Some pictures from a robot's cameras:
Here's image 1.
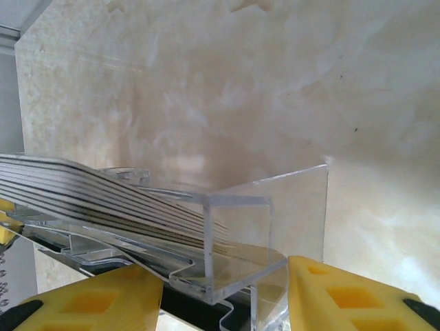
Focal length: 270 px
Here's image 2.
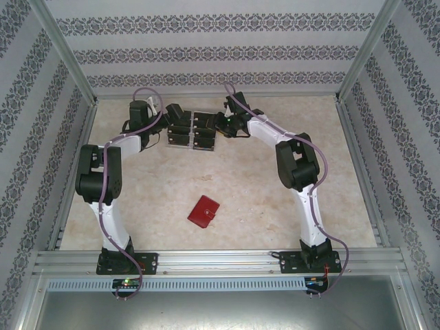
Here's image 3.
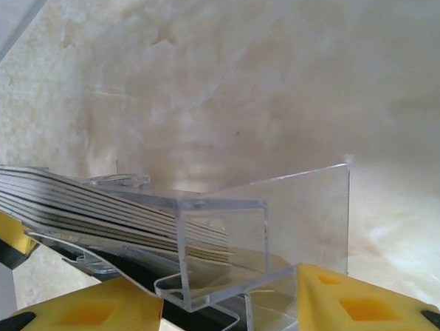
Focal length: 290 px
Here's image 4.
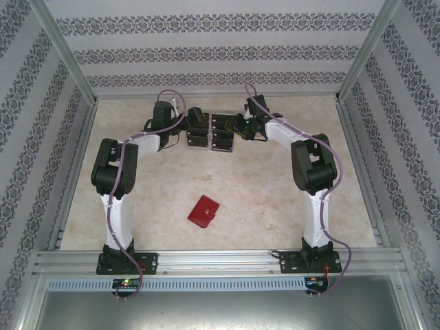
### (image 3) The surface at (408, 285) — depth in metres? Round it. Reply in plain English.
Close to 0.11 metres.

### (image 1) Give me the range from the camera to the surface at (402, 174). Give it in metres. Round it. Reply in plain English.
I'd estimate 0.11 metres.

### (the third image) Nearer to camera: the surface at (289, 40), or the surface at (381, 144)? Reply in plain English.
It's the surface at (381, 144).

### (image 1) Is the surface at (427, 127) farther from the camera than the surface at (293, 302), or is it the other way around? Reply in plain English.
The more distant is the surface at (427, 127).

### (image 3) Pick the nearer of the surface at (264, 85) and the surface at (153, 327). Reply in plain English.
That would be the surface at (153, 327).

